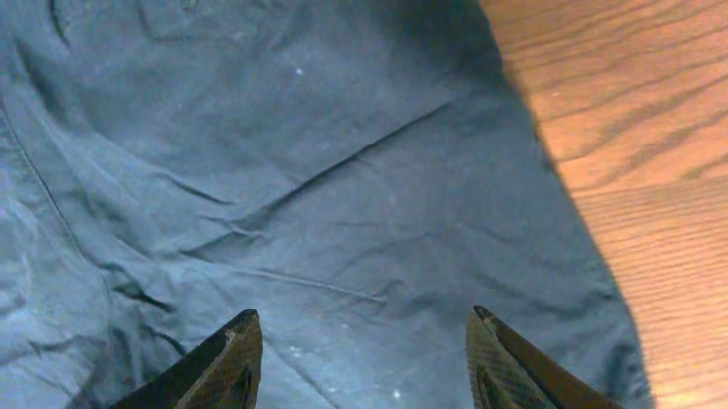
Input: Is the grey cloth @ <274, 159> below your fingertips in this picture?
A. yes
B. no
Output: B
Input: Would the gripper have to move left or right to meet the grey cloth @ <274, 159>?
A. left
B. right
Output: A
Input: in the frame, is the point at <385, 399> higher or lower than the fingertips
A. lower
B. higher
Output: A
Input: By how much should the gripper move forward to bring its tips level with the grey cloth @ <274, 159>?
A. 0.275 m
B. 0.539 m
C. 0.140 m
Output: C
